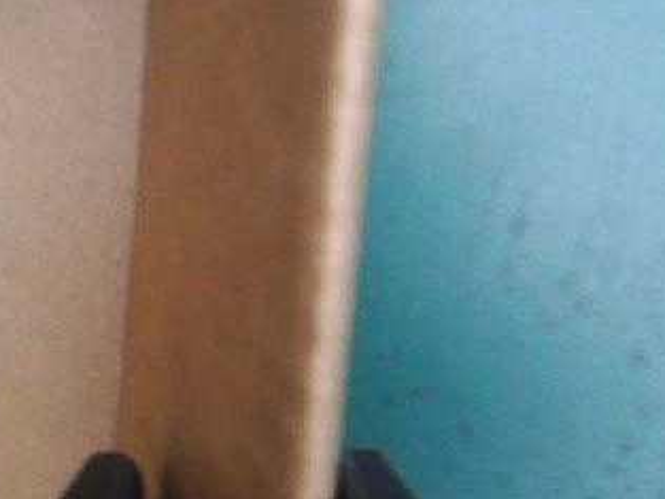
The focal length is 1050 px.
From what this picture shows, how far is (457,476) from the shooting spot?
179mm

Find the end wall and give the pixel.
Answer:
(249, 217)

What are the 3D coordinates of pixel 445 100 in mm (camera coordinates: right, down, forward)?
(18, -24, 175)

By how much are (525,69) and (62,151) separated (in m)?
0.08

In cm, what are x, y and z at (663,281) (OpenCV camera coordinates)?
(5.2, 0.5, 17.6)

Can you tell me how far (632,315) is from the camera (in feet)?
0.58

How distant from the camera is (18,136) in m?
0.16

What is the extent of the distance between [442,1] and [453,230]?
0.123 feet

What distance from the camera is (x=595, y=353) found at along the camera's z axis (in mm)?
177

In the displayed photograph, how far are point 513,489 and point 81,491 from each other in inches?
3.71

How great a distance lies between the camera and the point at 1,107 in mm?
162

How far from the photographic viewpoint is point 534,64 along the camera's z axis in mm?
174

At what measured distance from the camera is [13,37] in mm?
161

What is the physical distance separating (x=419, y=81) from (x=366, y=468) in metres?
0.08

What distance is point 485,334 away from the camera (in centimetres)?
17.8
